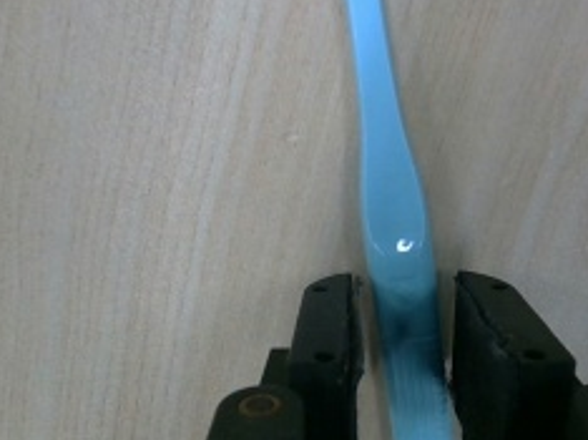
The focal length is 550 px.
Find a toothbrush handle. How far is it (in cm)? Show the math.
Pixel: (395, 214)
Endpoints: (372, 283), (436, 274)
Size in the image = √((436 − 372)² + (283 − 274)²) = 65 px
Physical size ≈ 1.2 cm
Depth = focal length × physical size ÷ size in the image = 550 × 1.2 ÷ 65 = 10.2 cm
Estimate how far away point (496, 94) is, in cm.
9.9
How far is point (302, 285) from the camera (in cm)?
11.0
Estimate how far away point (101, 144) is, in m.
0.100
